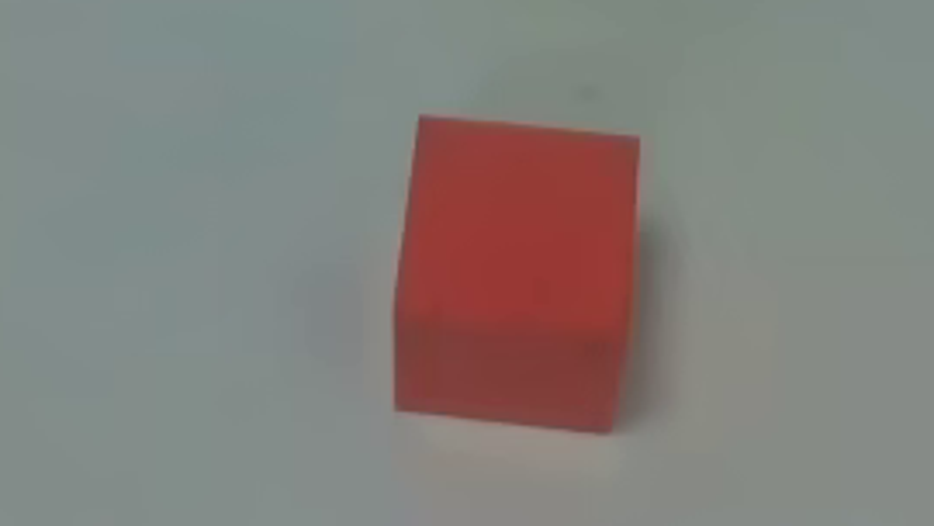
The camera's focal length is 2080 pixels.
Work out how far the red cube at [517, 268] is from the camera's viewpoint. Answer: about 33.2 centimetres
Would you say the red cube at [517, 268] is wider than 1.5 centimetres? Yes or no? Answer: yes
